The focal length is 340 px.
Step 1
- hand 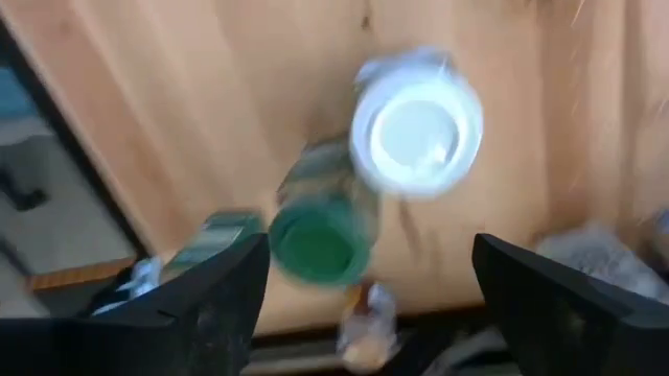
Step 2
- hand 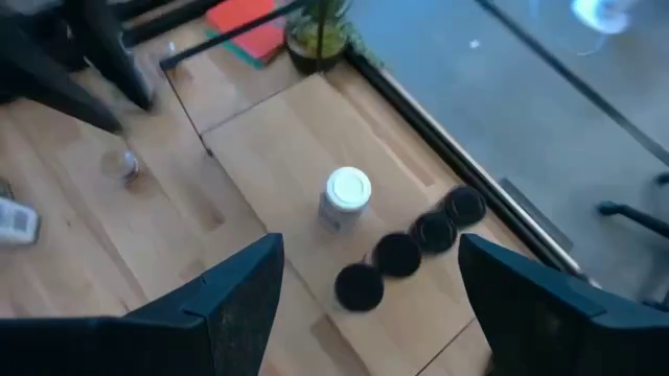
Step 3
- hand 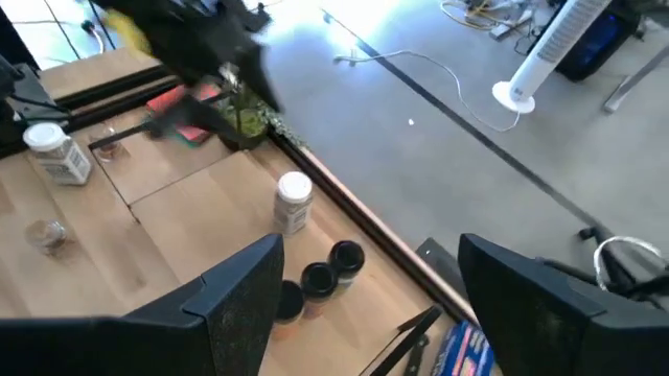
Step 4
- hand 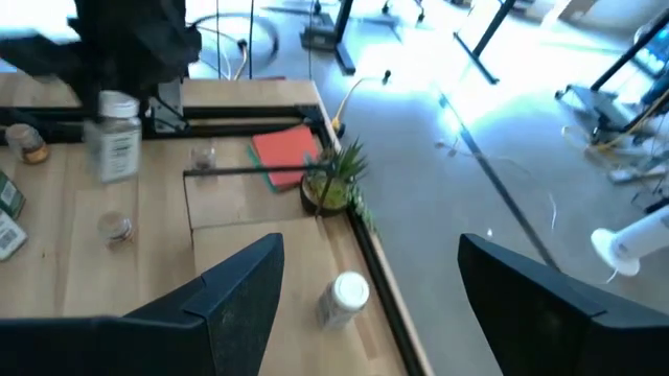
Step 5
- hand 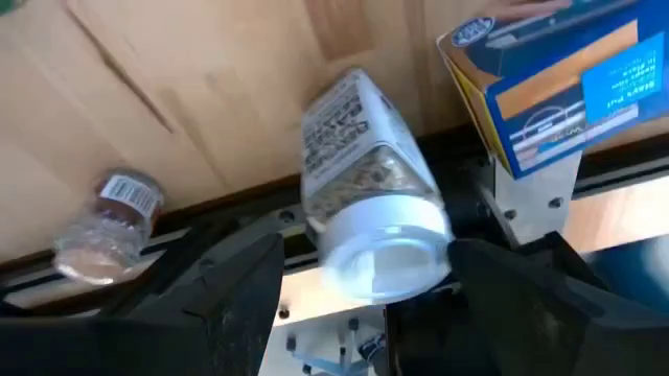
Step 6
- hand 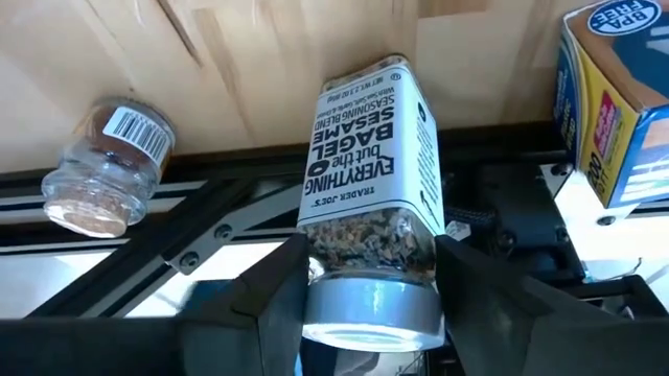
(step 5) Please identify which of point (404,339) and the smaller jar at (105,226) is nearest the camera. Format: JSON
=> {"result": "point (404,339)"}
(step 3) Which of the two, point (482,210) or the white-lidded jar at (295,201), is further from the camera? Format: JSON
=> {"result": "point (482,210)"}
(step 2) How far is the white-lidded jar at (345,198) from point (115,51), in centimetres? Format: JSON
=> {"result_cm": 21.3}
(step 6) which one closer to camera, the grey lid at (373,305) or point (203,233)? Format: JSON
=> {"result": "grey lid at (373,305)"}
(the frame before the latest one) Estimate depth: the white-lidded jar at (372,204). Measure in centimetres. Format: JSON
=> {"result_cm": 10.8}
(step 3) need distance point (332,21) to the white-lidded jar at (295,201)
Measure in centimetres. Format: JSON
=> {"result_cm": 237.1}
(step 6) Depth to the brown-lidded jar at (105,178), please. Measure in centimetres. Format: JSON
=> {"result_cm": 14.1}
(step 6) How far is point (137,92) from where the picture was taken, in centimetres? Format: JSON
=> {"result_cm": 16.1}
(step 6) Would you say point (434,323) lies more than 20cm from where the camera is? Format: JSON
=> {"result": false}
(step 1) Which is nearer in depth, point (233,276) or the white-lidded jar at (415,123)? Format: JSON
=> {"result": "point (233,276)"}
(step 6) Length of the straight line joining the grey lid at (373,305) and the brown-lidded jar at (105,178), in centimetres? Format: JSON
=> {"result_cm": 12.6}
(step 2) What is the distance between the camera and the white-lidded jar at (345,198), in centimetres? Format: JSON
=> {"result_cm": 33.2}
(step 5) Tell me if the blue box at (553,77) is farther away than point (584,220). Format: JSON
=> {"result": false}
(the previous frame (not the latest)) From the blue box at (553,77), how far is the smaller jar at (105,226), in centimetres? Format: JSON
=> {"result_cm": 21.9}
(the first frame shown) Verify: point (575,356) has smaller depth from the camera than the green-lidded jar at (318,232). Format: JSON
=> {"result": true}
